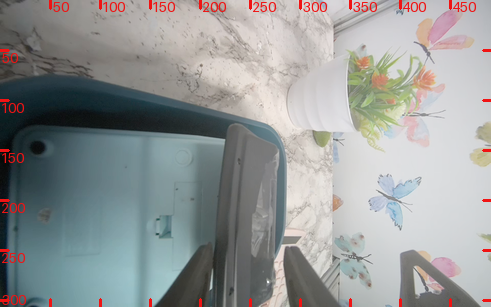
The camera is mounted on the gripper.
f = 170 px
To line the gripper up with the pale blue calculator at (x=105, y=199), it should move 9.2 centimetres left and 1.5 centimetres up.
